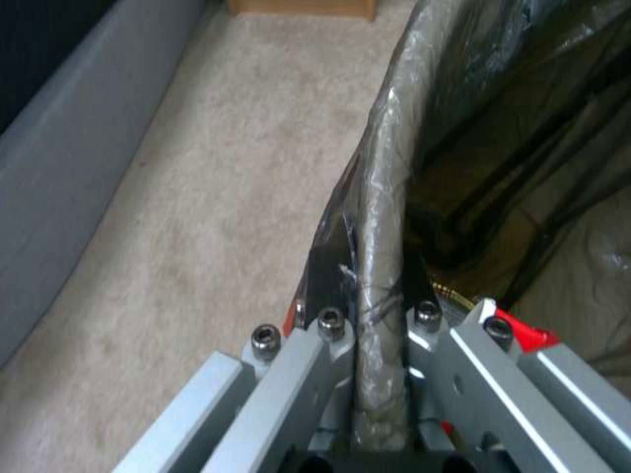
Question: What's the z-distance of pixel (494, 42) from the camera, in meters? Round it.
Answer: 0.15 m

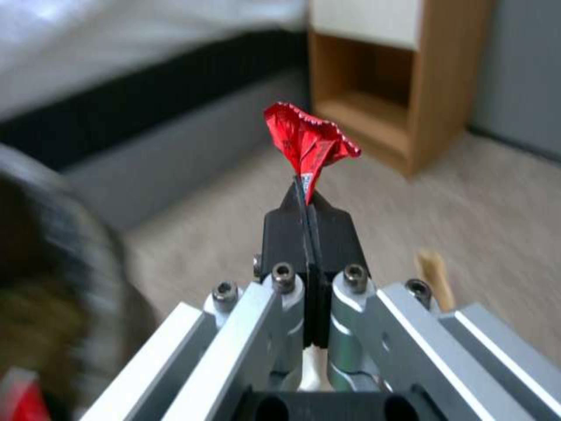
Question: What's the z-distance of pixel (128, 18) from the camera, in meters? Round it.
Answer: 0.62 m

